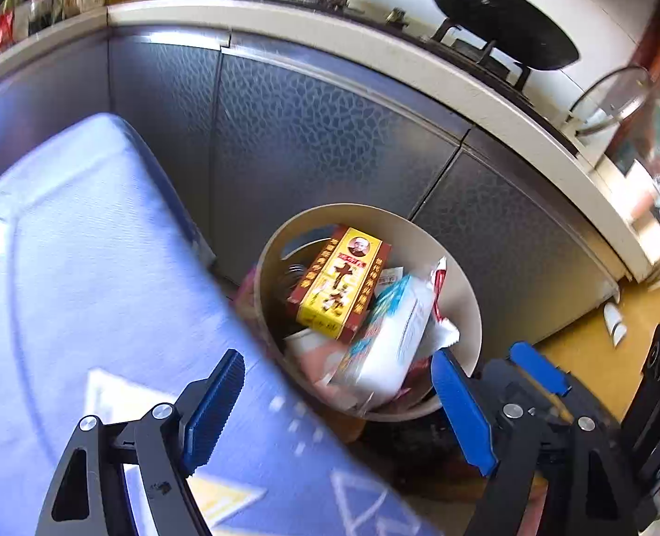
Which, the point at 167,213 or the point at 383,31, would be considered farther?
the point at 383,31

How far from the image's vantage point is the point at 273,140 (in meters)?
0.411

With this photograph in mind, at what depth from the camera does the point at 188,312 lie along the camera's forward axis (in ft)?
0.469

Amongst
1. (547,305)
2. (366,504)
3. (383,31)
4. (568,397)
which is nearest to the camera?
(366,504)

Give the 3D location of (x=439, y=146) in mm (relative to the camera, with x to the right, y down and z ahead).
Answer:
(136, -154, 320)

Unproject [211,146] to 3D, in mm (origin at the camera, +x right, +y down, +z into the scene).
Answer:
(-219, -226, 466)

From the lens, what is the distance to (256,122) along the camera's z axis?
39.9 centimetres

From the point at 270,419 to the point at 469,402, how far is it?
9.4 centimetres

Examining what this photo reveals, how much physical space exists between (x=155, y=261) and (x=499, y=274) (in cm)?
45.2

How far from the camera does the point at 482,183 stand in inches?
12.76

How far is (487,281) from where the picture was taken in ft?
1.382

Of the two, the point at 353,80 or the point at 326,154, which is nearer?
the point at 353,80

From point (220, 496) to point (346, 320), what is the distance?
0.498 feet

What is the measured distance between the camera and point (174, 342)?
0.133 meters

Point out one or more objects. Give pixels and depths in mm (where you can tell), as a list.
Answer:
- blue table (84, 258)
- yellow carton (338, 281): 241 mm

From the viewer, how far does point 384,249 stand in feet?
0.942

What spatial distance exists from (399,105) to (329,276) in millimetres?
231

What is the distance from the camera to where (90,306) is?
4.92 inches
